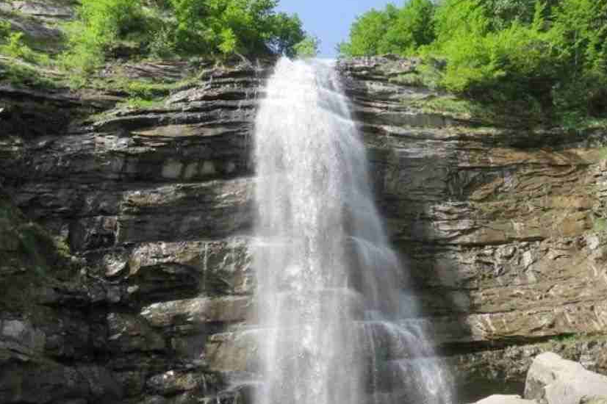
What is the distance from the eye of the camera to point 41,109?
16.6m

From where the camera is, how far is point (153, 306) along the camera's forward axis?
14074mm

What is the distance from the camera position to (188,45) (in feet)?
72.6

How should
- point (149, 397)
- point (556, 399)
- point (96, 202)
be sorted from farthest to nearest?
point (96, 202) > point (149, 397) > point (556, 399)

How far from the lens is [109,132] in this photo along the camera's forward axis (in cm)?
1642

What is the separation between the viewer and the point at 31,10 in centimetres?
2304

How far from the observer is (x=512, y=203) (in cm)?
1806

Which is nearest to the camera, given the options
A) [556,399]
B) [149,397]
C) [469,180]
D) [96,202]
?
[556,399]

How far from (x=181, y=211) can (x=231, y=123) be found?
3168 millimetres

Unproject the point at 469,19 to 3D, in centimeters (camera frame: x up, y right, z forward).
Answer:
(672, 608, 2342)

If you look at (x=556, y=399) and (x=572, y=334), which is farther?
(x=572, y=334)

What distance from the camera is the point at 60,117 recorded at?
16.8 metres

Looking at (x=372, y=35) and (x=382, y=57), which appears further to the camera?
(x=372, y=35)

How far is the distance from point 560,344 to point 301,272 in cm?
637

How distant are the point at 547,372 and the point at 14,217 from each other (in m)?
11.6

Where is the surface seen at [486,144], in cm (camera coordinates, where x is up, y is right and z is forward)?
(174, 554, 1920)

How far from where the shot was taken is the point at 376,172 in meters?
18.3

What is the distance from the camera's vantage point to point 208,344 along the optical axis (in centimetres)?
1363

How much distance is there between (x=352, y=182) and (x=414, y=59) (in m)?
6.31

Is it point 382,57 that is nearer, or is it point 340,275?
point 340,275

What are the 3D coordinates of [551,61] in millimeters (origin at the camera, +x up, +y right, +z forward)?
(4623, 8146, 21018)

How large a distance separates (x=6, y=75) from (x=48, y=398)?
32.3 ft

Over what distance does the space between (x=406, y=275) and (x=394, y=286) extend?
561 millimetres
